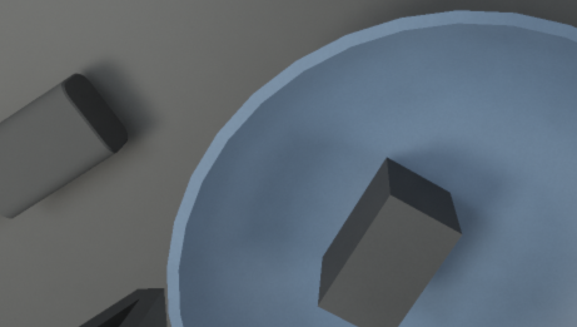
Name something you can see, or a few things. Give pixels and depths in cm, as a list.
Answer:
- bowl (532, 268): 22.8 cm
- charger (39, 148): 21.3 cm
- block (388, 249): 19.9 cm

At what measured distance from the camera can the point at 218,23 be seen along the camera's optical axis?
214 mm

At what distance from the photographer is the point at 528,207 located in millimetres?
221

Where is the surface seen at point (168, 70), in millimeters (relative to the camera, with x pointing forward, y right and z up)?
(220, -34, 26)

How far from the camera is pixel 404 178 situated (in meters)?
0.211

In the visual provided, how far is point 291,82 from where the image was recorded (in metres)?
0.182

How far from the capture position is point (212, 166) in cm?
19.1

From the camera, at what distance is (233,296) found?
22.1 centimetres

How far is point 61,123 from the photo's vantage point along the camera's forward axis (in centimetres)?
21.0

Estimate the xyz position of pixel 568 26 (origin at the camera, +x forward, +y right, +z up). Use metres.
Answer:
(0.170, 0.065, 0.032)

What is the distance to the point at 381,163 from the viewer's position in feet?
0.722
